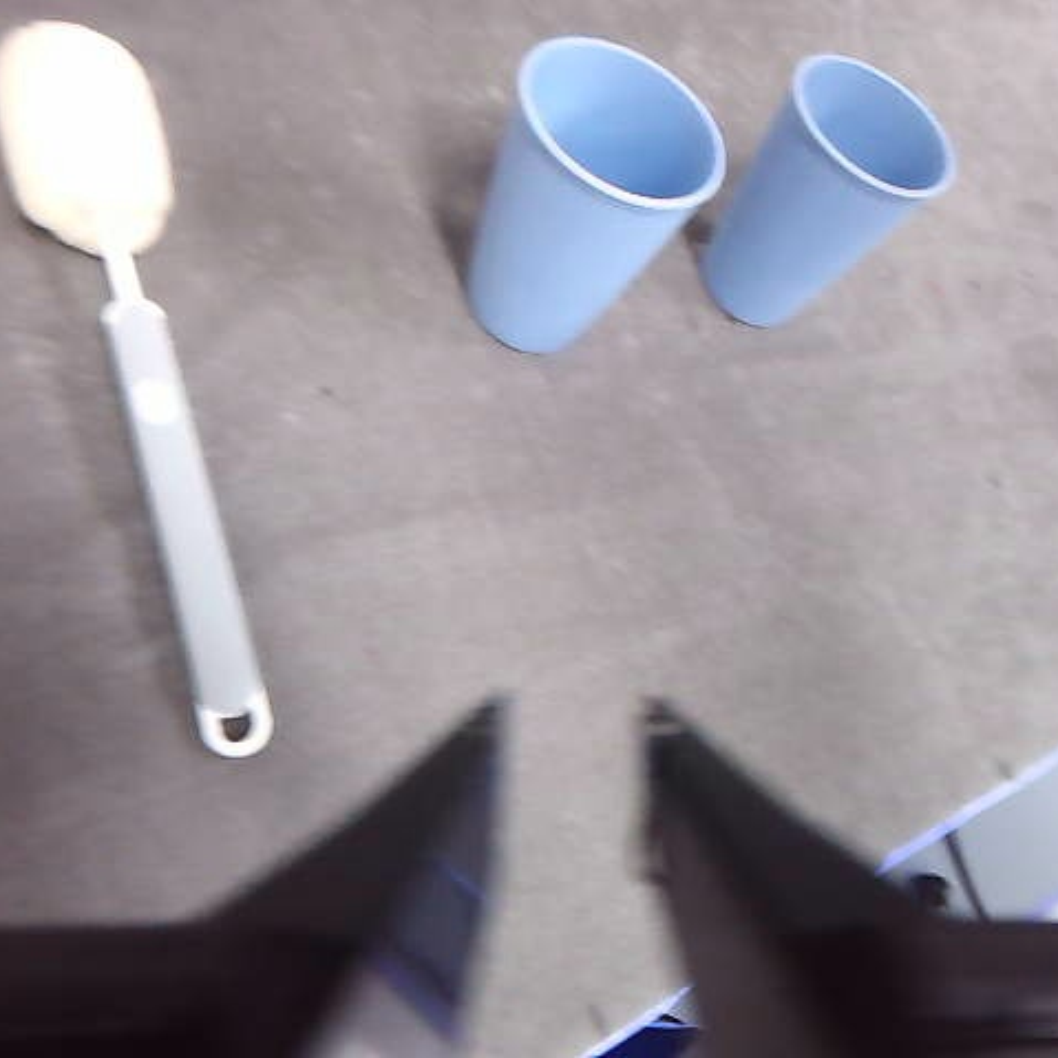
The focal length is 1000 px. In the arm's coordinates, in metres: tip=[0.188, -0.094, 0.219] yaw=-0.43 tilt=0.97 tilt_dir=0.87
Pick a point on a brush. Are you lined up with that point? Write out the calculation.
Brush: pixel (140, 363)
Spot straight below the gripper: (312, 1000)
Error right in the image ≈ -0.088 m
Error up in the image ≈ 0.197 m
Image right, in the arm's axes = (cos(yaw), sin(yaw)) = (cos(-0.43), sin(-0.43)) = (0.909, -0.417)
Image up, in the arm's axes = (-sin(yaw), cos(yaw)) = (0.417, 0.909)
Move = error right × image right + error up × image up = -0.088 × (0.909, -0.417) + 0.197 × (0.417, 0.909) = (0.002, 0.216) m
Target = tip + move = (0.188, -0.094) + (0.002, 0.216) = (0.190, 0.122) m
Distance to move = √(0.002² + 0.216²) = 0.216 m
Lined up (within 0.02 m)? 0.216 ≥ 0.02, so no
